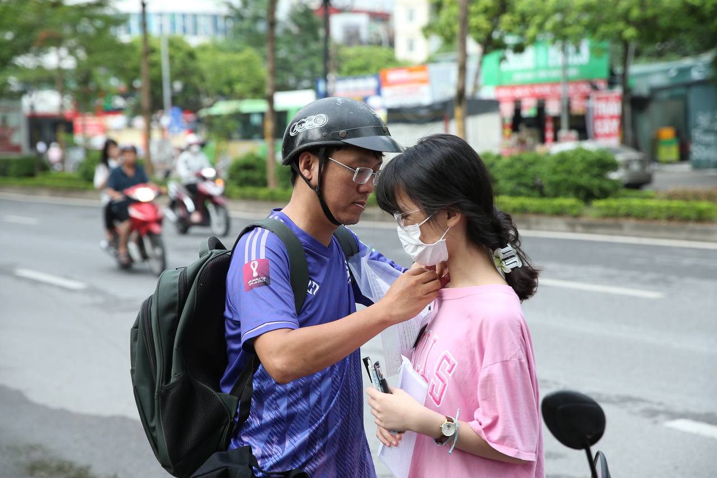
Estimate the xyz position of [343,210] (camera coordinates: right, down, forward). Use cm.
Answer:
(-4, -7, 200)

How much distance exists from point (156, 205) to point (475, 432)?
28.7 feet

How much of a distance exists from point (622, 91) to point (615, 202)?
16.5 m

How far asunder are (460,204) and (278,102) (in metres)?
36.6

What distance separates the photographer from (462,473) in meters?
1.81

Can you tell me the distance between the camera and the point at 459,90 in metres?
15.6

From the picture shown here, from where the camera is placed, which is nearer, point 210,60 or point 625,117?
point 625,117

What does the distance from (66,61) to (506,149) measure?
17.9 metres

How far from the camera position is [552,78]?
29.7 meters

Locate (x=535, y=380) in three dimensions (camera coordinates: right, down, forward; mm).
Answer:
(388, 310, 1785)

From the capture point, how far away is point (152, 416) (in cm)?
196

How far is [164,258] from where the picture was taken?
968 cm

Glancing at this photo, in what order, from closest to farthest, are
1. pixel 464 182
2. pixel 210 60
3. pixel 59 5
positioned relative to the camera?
1. pixel 464 182
2. pixel 59 5
3. pixel 210 60

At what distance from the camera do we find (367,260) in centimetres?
216

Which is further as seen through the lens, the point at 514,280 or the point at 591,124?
the point at 591,124

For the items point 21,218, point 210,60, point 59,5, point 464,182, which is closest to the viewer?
point 464,182

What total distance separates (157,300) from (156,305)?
12 mm

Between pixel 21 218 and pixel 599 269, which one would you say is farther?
pixel 21 218

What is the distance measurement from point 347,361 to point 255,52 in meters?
52.7

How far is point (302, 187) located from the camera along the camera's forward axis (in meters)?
2.03

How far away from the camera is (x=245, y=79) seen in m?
43.4

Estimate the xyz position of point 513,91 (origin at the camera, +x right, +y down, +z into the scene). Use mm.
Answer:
(5953, -5664, 31156)

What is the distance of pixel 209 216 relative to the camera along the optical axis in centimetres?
1332
